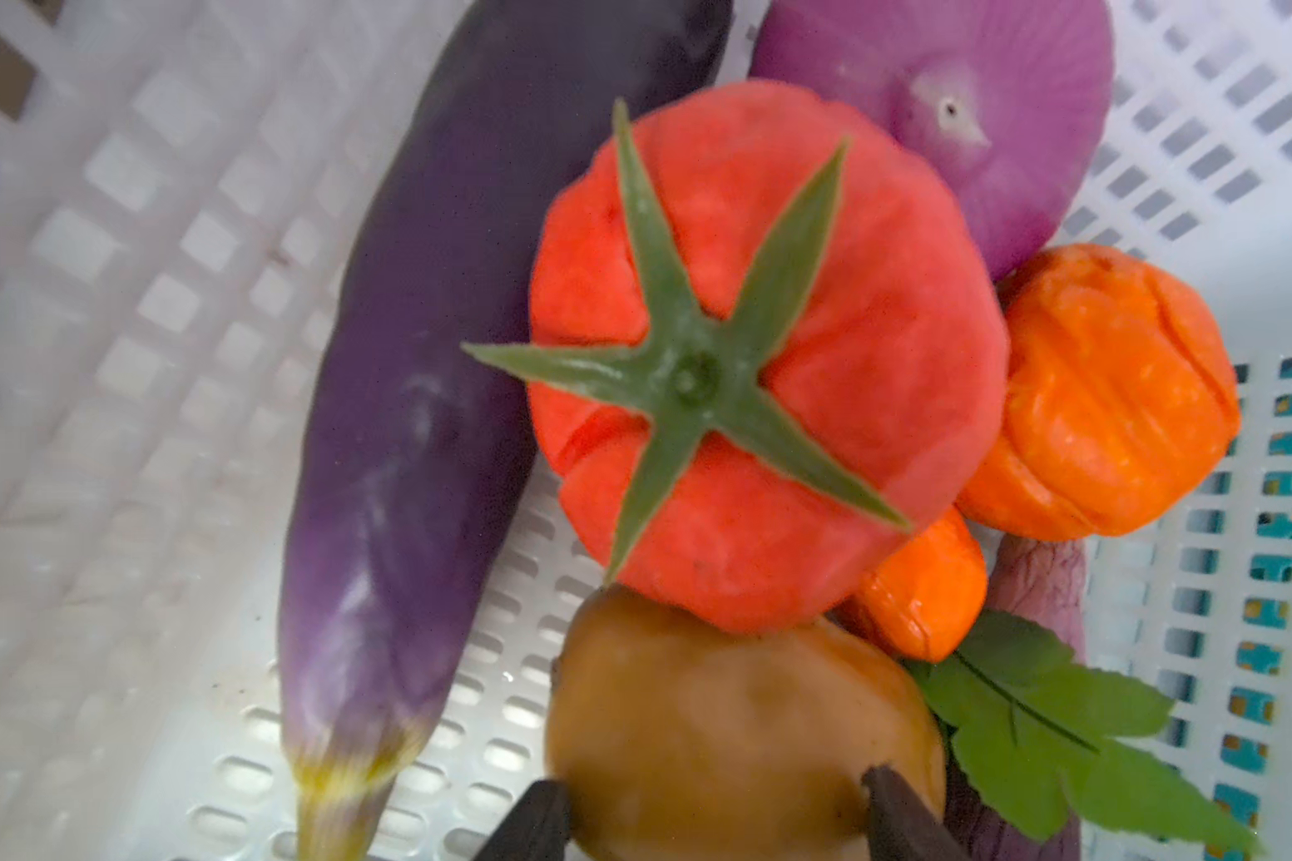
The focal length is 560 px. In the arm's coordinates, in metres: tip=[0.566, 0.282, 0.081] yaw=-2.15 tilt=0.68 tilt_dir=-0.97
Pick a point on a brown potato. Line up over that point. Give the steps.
Brown potato: pixel (740, 771)
Where the gripper would land: (701, 802)
Offset right in the picture: about 0.003 m
Offset up in the picture: about 0.008 m
Picture right, in the arm's axes = (cos(yaw), sin(yaw)) = (cos(-2.15), sin(-2.15)) = (-0.547, -0.837)
Picture up, in the arm's axes = (-sin(yaw), cos(yaw)) = (0.837, -0.547)
Move = offset right * picture right + offset up * picture up = 0.003 * (-0.547, -0.837) + 0.008 * (0.837, -0.547) = (0.005, -0.007) m
Target = tip + move = (0.566, 0.282) + (0.005, -0.007) = (0.571, 0.275) m
Distance to move = sqrt(0.005^2 + (-0.007)^2) = 0.009 m
Already lined up (within 0.02 m)? 0.009 < 0.02, so yes
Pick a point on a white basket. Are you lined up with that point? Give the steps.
White basket: pixel (91, 259)
Where the gripper would land: (701, 802)
Offset right in the picture: about -0.085 m
Offset up in the picture: about 0.075 m
Picture right, in the arm's axes = (cos(yaw), sin(yaw)) = (cos(-2.15), sin(-2.15)) = (-0.547, -0.837)
Picture up, in the arm's axes = (-sin(yaw), cos(yaw)) = (0.837, -0.547)
Move = offset right * picture right + offset up * picture up = -0.085 * (-0.547, -0.837) + 0.075 * (0.837, -0.547) = (0.109, 0.030) m
Target = tip + move = (0.566, 0.282) + (0.109, 0.030) = (0.675, 0.312) m
Distance to move = sqrt(0.109^2 + 0.030^2) = 0.113 m
Lined up (within 0.02 m)? 0.113 >= 0.02, so no
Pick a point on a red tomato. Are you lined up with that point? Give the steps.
Red tomato: pixel (765, 347)
Where the gripper would land: (701, 802)
Offset right in the picture: about -0.003 m
Offset up in the picture: about 0.061 m
Picture right, in the arm's axes = (cos(yaw), sin(yaw)) = (cos(-2.15), sin(-2.15)) = (-0.547, -0.837)
Picture up, in the arm's axes = (-sin(yaw), cos(yaw)) = (0.837, -0.547)
Move = offset right * picture right + offset up * picture up = -0.003 * (-0.547, -0.837) + 0.061 * (0.837, -0.547) = (0.053, -0.031) m
Target = tip + move = (0.566, 0.282) + (0.053, -0.031) = (0.619, 0.251) m
Distance to move = sqrt(0.053^2 + (-0.031)^2) = 0.061 m
Lined up (within 0.02 m)? 0.061 >= 0.02, so no
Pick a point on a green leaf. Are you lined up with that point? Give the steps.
Green leaf: pixel (1061, 725)
Where the gripper would land: (701, 802)
Offset right in the picture: about 0.083 m
Offset up in the picture: about 0.005 m
Picture right, in the arm's axes = (cos(yaw), sin(yaw)) = (cos(-2.15), sin(-2.15)) = (-0.547, -0.837)
Picture up, in the arm's axes = (-sin(yaw), cos(yaw)) = (0.837, -0.547)
Move = offset right * picture right + offset up * picture up = 0.083 * (-0.547, -0.837) + 0.005 * (0.837, -0.547) = (-0.041, -0.072) m
Target = tip + move = (0.566, 0.282) + (-0.041, -0.072) = (0.525, 0.210) m
Distance to move = sqrt((-0.041)^2 + (-0.072)^2) = 0.083 m
Lined up (within 0.02 m)? 0.083 >= 0.02, so no
